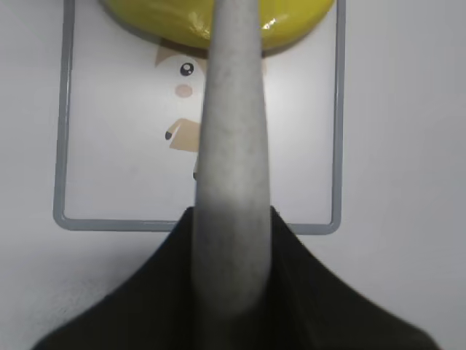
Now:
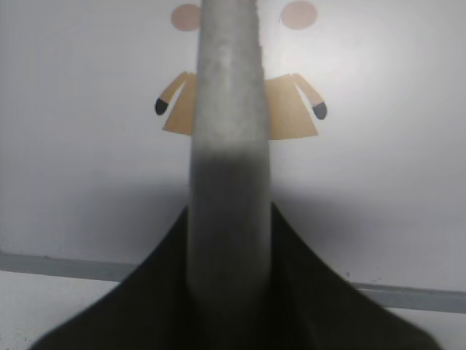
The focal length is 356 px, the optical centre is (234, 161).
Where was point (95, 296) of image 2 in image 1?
[125, 241]
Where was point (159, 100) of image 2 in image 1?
[167, 132]
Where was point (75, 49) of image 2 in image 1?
[120, 105]
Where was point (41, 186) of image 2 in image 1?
[96, 178]
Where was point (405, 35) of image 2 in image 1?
[280, 106]
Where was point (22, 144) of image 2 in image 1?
[85, 155]
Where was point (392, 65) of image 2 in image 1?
[275, 118]
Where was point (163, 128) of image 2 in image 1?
[169, 146]
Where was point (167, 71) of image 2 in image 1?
[171, 118]
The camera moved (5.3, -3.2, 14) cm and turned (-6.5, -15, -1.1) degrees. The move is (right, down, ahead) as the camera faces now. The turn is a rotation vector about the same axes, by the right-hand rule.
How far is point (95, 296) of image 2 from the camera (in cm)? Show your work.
Same point in image 1: (125, 241)
Lens distortion: small
With the camera's turn undone = (125, 241) rotated by (6.5, 15, 1.1) degrees = (222, 196)
Shift in x = 222 - 95 = 127 px
Pixels from centre = 222 - 234 = -12 px
Depth = (focal length * move right - pixels from centre * move ahead) / shift = (356 * 5.3 - (-12) * 14) / 127 = (1886.8 - (-168)) / 127 = 2054.8 / 127 = 16.2 cm
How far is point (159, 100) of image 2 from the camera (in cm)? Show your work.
Same point in image 1: (167, 132)
Lens distortion: small
With the camera's turn undone = (167, 132) rotated by (6.5, 15, 1.1) degrees = (262, 91)
Shift in x = 262 - 159 = 103 px
Pixels from centre = 262 - 234 = 28 px
Depth = (focal length * move right - pixels from centre * move ahead) / shift = (356 * 5.3 - 28 * 14) / 103 = (1886.8 - 392) / 103 = 1494.8 / 103 = 14.5 cm
